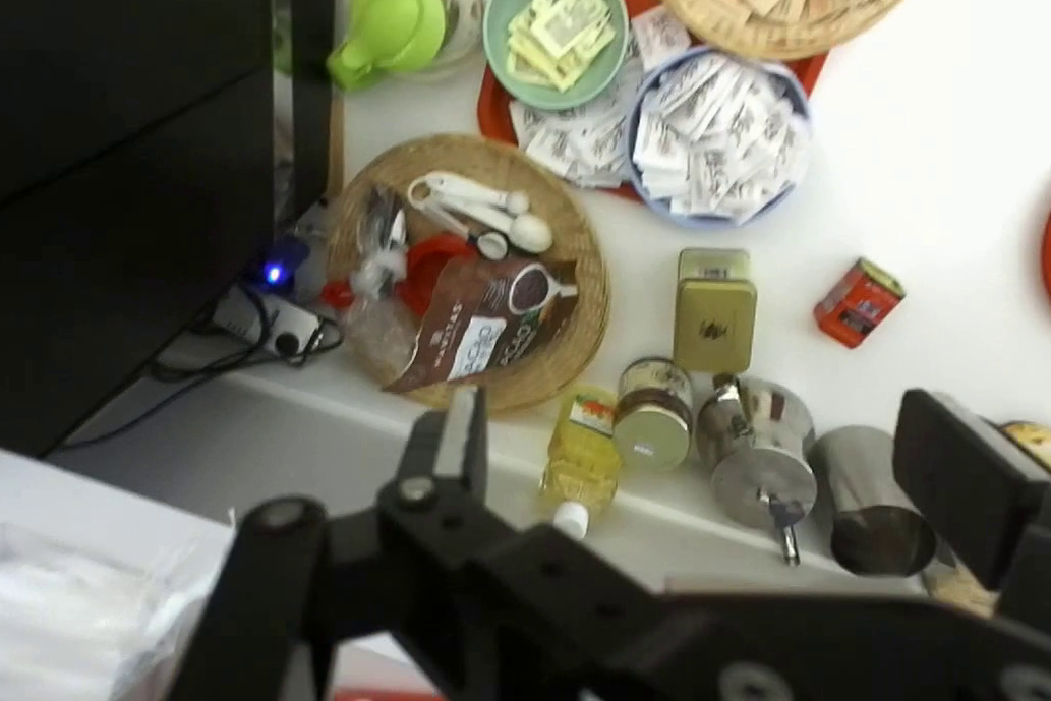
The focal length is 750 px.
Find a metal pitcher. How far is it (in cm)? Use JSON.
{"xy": [867, 498], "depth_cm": 69.8}
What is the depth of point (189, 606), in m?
0.337
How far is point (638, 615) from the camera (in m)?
0.084
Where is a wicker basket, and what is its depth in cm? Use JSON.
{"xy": [465, 152], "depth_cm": 69.3}
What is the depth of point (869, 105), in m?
0.657
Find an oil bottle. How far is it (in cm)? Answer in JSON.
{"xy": [582, 458], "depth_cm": 73.6}
